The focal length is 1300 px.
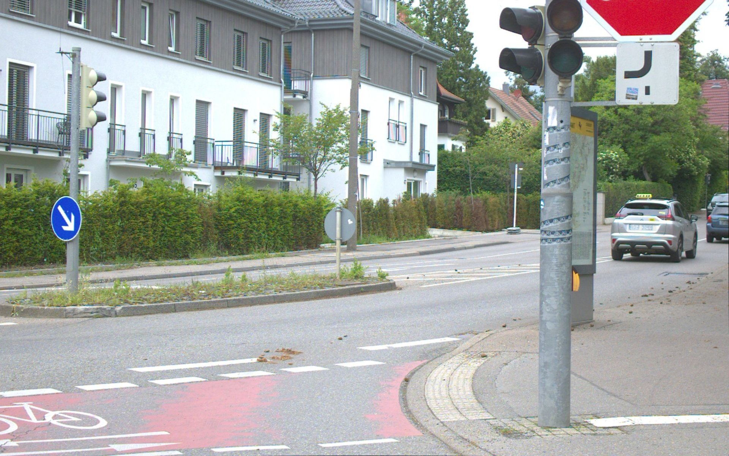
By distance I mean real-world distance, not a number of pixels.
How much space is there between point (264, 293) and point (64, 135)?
22.2 metres

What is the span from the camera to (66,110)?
40.0m

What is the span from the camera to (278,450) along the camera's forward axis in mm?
8151

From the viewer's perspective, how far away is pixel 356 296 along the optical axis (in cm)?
2080

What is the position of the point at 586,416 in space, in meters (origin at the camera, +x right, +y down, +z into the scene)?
(1.64, 1.40, 9.52)

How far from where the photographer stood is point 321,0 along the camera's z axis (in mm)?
61018

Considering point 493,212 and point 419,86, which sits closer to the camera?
point 493,212

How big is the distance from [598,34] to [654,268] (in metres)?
22.3

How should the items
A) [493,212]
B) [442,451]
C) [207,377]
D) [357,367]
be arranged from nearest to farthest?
[442,451] → [207,377] → [357,367] → [493,212]

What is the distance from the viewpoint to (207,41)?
157ft

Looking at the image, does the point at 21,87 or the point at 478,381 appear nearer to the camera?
the point at 478,381

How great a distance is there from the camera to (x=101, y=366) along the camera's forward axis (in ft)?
39.4

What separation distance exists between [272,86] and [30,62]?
50.4 feet

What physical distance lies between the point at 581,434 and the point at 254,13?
43.2 m

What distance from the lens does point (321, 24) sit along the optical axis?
5948 centimetres

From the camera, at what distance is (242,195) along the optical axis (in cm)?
4129

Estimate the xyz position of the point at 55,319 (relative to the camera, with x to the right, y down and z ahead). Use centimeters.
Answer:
(-391, 122, 1659)

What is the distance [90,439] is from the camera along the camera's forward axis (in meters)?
8.50

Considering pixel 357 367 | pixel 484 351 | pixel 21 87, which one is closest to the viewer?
pixel 357 367

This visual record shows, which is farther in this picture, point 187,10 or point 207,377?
point 187,10

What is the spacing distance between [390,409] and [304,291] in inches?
394

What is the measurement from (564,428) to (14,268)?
909 inches

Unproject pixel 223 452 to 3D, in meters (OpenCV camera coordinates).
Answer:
(-0.86, 1.41, 8.12)
